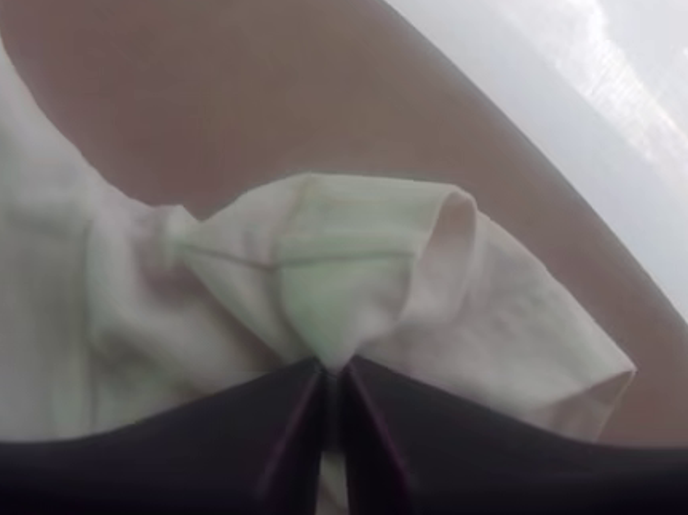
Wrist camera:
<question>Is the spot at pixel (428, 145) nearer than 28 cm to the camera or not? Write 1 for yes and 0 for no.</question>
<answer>1</answer>
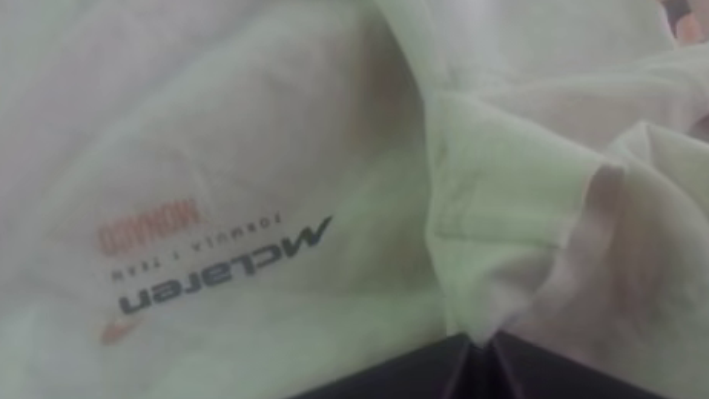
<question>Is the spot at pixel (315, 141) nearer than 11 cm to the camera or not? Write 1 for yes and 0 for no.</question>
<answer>0</answer>
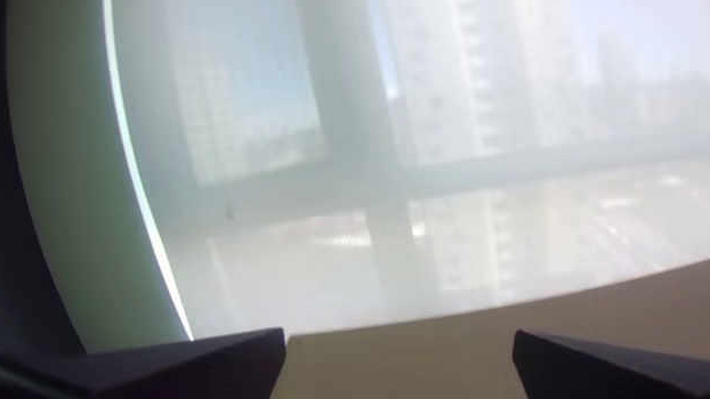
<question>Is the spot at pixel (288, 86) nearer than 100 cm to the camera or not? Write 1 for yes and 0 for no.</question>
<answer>1</answer>
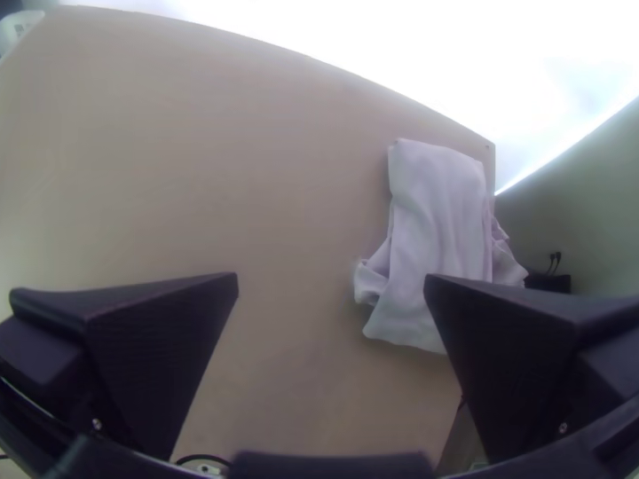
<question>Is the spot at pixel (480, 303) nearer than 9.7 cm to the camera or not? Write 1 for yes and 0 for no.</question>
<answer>1</answer>
